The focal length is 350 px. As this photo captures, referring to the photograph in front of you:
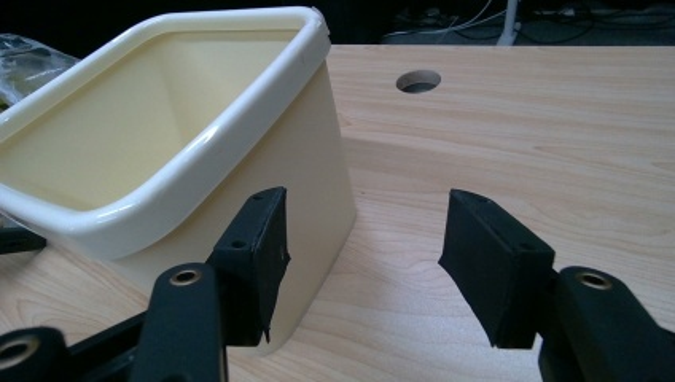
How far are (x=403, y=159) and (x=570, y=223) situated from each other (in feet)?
0.442

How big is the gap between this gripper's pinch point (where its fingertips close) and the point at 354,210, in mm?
156

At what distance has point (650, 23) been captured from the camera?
1.483 m

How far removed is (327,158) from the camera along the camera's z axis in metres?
0.211

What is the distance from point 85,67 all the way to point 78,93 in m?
0.017

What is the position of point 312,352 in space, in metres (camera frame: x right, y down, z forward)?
(-0.015, 0.099, 0.211)

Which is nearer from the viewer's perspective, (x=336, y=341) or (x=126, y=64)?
(x=336, y=341)

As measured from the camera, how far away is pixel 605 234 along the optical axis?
0.220 meters

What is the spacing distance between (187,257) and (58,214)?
0.044 metres

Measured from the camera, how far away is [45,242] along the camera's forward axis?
13.28 inches

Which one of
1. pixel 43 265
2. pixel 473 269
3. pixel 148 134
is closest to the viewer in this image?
pixel 473 269

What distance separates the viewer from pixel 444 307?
0.694 ft

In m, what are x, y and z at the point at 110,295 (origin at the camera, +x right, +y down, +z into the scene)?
(-0.184, 0.085, 0.279)

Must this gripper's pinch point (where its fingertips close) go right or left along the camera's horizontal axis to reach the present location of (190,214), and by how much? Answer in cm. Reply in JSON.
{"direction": "left", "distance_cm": 6.1}

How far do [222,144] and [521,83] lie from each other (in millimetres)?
329

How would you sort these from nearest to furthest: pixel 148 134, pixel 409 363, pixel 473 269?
1. pixel 473 269
2. pixel 409 363
3. pixel 148 134

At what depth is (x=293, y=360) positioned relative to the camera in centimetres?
21.1

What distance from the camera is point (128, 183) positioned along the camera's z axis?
0.253 meters

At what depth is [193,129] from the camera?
280 mm

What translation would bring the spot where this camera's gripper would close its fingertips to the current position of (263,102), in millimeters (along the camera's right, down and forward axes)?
(-39, -43, 31)

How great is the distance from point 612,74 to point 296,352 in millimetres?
374

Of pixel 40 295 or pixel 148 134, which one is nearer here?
pixel 148 134

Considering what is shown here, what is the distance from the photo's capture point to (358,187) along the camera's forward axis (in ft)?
0.977

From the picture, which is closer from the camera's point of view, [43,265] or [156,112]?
[156,112]

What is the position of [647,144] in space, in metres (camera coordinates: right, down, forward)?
(0.236, -0.035, 0.262)

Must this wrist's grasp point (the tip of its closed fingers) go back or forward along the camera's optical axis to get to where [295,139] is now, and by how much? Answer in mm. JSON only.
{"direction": "forward", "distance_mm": 64}
